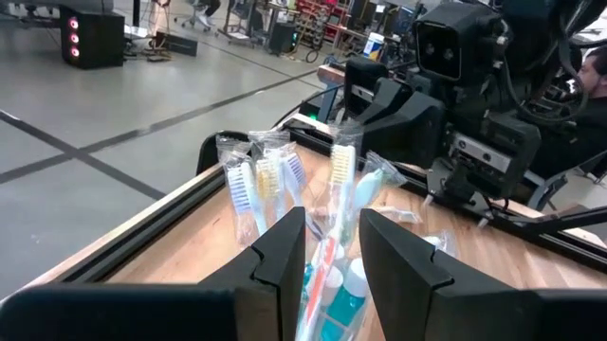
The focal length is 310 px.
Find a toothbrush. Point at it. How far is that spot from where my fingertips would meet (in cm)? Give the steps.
Where the fingertips would meet: at (334, 227), depth ≈ 11.0 cm
Toothbrush: at (241, 179), depth ≈ 19.5 cm
Ahead = object depth − fingertip depth = 19.5 − 11.0 = 8.5 cm
Right of the fingertips ≈ -5.1 cm
Down from the fingertips ≈ -1.5 cm
Total distance = √(ahead² + right² + down²) = √(8.5² + (-5.1)² + (-1.5)²) = 10.0 cm
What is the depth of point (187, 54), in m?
4.127
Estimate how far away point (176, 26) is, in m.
4.483
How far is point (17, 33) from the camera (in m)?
3.018
